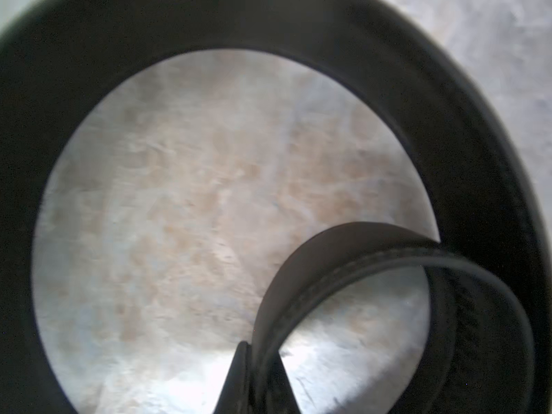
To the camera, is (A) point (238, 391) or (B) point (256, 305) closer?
(A) point (238, 391)

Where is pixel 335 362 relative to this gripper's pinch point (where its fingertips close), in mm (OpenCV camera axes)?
(32, 8, 5)

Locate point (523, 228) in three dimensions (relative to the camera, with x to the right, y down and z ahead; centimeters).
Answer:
(8.7, 0.7, 8.8)

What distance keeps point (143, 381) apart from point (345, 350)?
8.8 centimetres

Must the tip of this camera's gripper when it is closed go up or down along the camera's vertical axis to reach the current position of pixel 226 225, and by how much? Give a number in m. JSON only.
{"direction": "up", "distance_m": 0.047}

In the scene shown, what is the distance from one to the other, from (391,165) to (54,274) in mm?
139

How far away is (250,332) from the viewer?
95mm

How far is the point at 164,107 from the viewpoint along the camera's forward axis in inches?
3.31

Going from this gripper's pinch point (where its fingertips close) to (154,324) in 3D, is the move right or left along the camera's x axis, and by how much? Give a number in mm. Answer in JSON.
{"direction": "left", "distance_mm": 44}

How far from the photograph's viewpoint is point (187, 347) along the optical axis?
0.308ft

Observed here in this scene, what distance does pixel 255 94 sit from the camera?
0.09 metres

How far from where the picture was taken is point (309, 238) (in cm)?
9.3

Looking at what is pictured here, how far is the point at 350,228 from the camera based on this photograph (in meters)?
0.09

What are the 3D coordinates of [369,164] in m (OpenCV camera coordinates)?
(0.035, -0.015, 0.092)

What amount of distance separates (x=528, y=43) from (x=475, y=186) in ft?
0.17

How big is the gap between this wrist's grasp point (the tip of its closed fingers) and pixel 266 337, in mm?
25

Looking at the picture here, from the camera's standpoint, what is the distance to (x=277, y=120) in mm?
88

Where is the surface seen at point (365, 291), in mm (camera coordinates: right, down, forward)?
(35, 32, 95)

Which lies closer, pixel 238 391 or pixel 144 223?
pixel 238 391

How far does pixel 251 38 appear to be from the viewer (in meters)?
0.08

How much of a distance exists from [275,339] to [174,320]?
0.05m

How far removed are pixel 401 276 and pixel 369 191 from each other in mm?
33

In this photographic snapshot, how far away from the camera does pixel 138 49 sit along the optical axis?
77mm

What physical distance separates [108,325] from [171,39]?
0.11 metres
